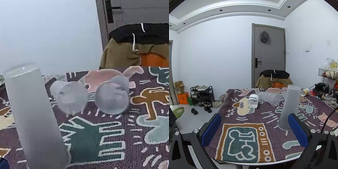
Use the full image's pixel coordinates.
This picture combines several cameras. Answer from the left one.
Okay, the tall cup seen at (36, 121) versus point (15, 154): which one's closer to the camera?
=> the tall cup seen at (36, 121)
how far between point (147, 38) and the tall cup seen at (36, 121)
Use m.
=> 1.074 meters
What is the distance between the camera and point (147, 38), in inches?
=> 45.9 inches
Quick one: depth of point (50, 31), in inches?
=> 76.1 inches
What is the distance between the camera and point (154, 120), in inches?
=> 15.9 inches
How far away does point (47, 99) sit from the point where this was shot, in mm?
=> 289 millimeters
